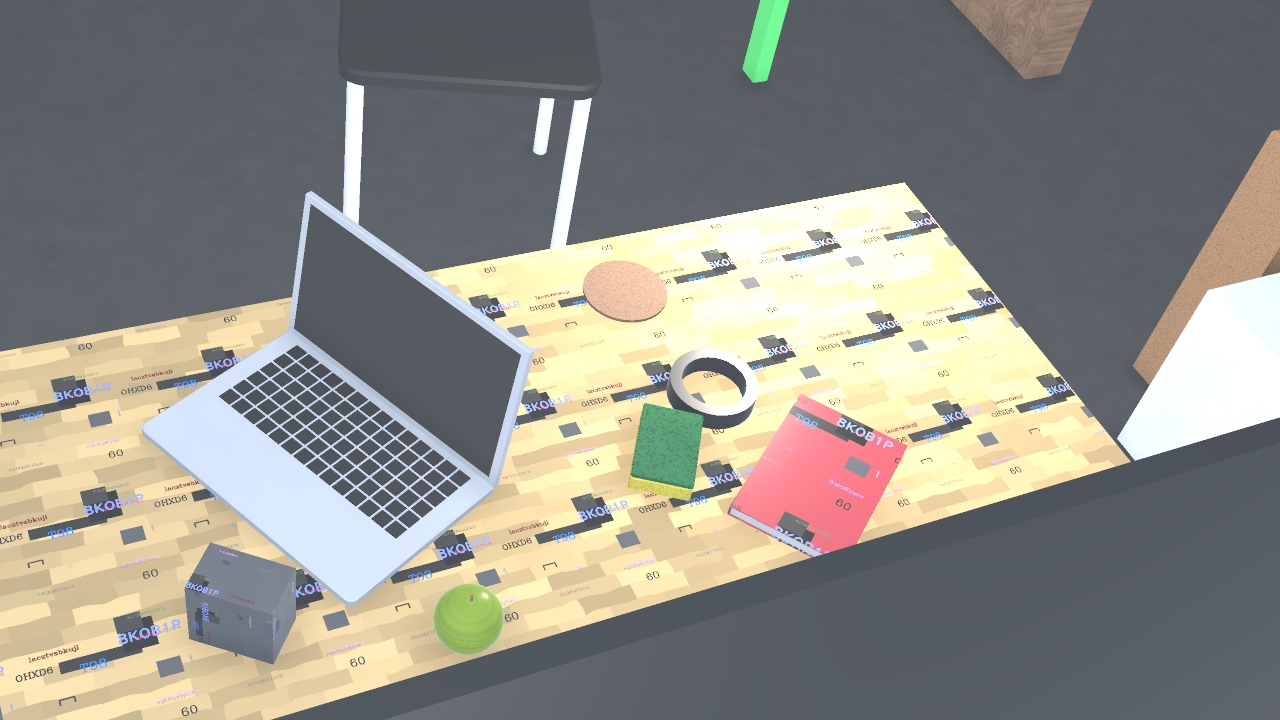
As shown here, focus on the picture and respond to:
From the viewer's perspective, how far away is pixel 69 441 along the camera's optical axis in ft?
5.037

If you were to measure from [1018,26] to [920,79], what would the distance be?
0.929ft

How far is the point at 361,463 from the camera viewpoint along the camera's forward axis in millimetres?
1563

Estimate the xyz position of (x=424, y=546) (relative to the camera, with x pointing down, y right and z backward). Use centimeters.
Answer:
(18.9, -21.9, -151.0)

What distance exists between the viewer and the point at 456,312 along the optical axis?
149.1 centimetres

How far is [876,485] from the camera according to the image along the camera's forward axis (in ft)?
5.441

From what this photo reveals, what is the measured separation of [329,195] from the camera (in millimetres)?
2887

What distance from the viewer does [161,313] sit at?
2.607 m

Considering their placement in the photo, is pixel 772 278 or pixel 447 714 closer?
pixel 447 714

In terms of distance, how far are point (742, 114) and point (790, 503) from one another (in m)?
1.812

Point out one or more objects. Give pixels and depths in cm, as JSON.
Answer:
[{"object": "book", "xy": [818, 479], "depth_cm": 165.0}, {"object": "laptop", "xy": [356, 412], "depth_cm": 160.8}]

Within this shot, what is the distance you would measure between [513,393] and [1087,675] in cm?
60.2

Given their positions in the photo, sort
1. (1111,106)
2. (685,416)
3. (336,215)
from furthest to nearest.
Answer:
(1111,106) > (685,416) > (336,215)

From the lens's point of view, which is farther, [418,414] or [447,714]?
[418,414]

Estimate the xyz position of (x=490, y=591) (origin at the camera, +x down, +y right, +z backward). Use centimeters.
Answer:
(22.3, -14.4, -143.2)

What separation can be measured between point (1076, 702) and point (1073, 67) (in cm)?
262.9

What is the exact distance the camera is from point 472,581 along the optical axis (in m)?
1.500

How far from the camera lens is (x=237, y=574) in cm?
136.0
